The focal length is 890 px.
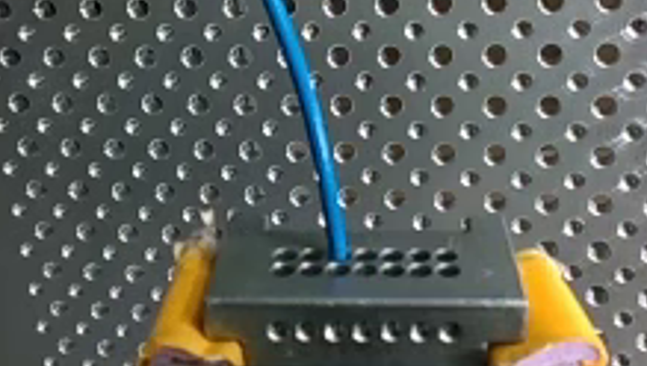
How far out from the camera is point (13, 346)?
1.432 ft

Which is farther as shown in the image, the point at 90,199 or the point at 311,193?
the point at 90,199

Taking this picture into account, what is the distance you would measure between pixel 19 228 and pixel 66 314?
1.82 inches

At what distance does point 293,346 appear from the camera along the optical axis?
4.48 inches

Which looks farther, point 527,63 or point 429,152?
point 429,152

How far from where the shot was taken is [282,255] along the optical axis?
0.393 feet

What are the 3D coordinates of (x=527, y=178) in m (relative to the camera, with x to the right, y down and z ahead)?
(0.080, -0.002, 0.347)

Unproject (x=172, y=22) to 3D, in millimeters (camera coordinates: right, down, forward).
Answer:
(-60, -64, 352)

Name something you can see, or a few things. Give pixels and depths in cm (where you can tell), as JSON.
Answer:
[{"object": "blue cable", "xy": [288, 30]}, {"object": "grey connector", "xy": [367, 281], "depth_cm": 11.3}]

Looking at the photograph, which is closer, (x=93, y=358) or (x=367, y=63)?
(x=367, y=63)

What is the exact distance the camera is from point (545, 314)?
115 millimetres

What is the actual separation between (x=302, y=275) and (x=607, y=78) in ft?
0.783

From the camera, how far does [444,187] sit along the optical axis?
0.354 metres

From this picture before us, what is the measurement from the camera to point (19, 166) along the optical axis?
395 mm

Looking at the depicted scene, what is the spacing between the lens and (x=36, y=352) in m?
0.435

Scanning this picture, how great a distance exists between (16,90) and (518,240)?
21.8cm

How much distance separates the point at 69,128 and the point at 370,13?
141 mm

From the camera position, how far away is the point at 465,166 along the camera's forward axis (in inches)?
13.72
